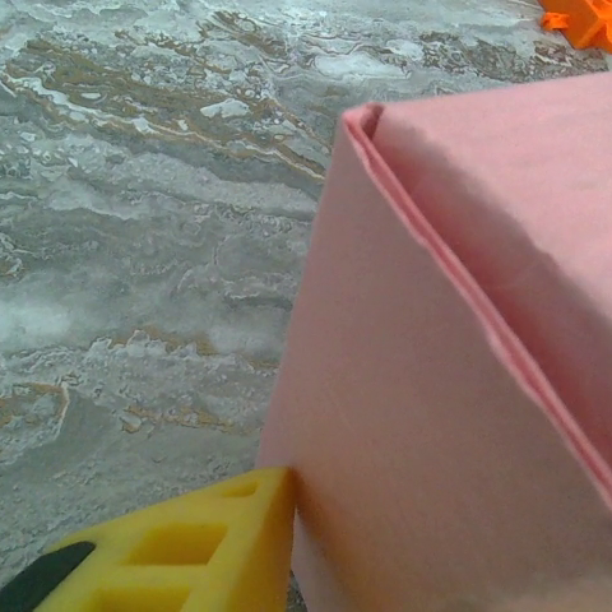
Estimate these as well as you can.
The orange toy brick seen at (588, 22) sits 27.4 cm from the gripper's fingertips.
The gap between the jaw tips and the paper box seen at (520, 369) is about 5.2 cm.
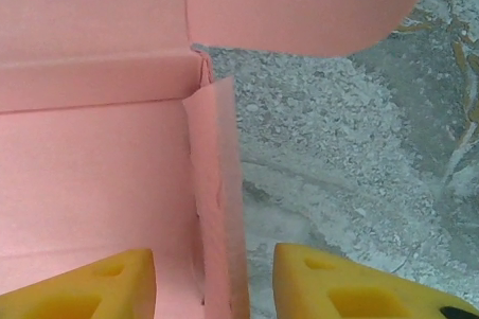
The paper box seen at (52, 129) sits 6.4 cm from the gripper's fingertips.
